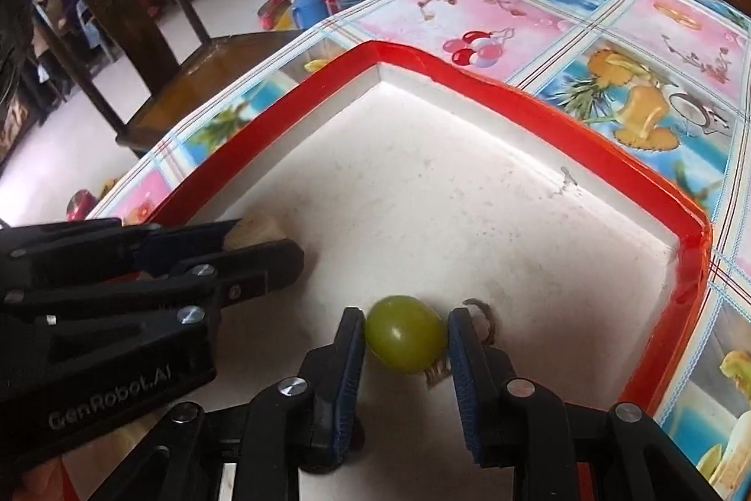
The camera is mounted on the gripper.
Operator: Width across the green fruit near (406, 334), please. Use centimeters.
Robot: 2.7
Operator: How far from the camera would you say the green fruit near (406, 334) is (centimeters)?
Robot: 10.8
